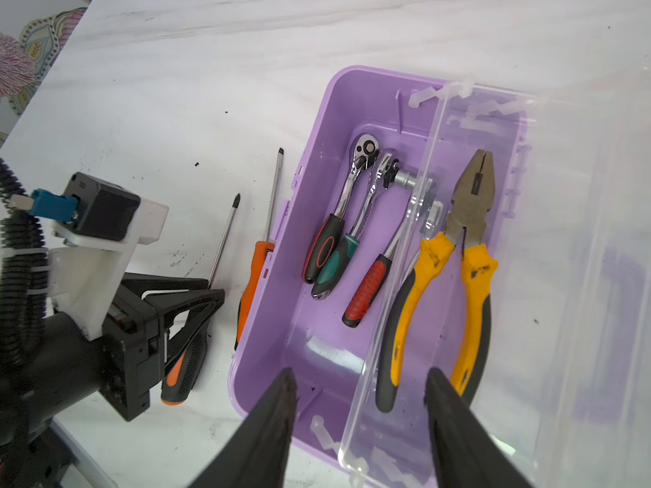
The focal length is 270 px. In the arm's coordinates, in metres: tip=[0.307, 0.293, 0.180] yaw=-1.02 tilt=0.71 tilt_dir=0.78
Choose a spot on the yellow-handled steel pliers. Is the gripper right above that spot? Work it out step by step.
Yellow-handled steel pliers: at (475, 187)
Going straight down, the gripper lands at: (377, 349)
Gap right in the picture ≈ 0.063 m
Gap up in the picture ≈ 0.091 m
Picture right, in the arm's axes = (cos(yaw), sin(yaw)) = (cos(-1.02), sin(-1.02)) = (0.523, -0.852)
Picture up, in the arm's axes = (-sin(yaw), cos(yaw)) = (0.852, 0.523)
Move = gap right * picture right + gap up * picture up = 0.063 * (0.523, -0.852) + 0.091 * (0.852, 0.523) = (0.110, -0.006) m
New position = tip + move = (0.307, 0.293) + (0.110, -0.006) = (0.417, 0.287) m
Length of the move = sqrt(0.110^2 + (-0.006)^2) = 0.110 m
Lined up (within 0.02 m)? 0.110 >= 0.02, so no
